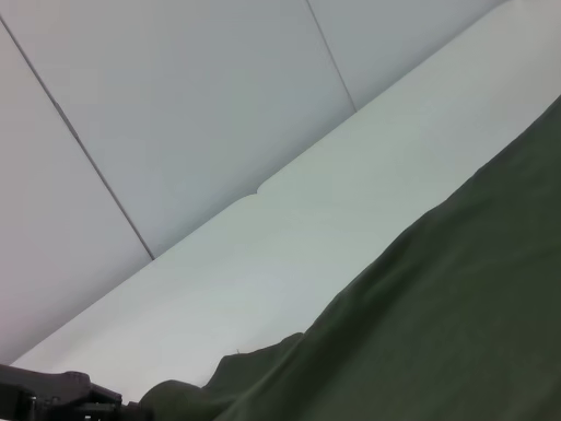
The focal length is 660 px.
Looking through the camera, the shirt at x=477, y=312 is about 46.2 cm away.
The image puts the spot at x=43, y=148 at a depth of 78.9 cm.
Measured from the camera, the spot at x=291, y=345 is 53.2 cm away.
The distance from the camera to the spot at x=90, y=345 is 72.7 cm.
How much farther the spot at x=529, y=41 is than the spot at x=196, y=411 from the camera: 40.8 cm.
From the lens, the spot at x=232, y=136 is about 91.7 cm away.
From the lens, the spot at x=90, y=96 is about 80.8 cm away.
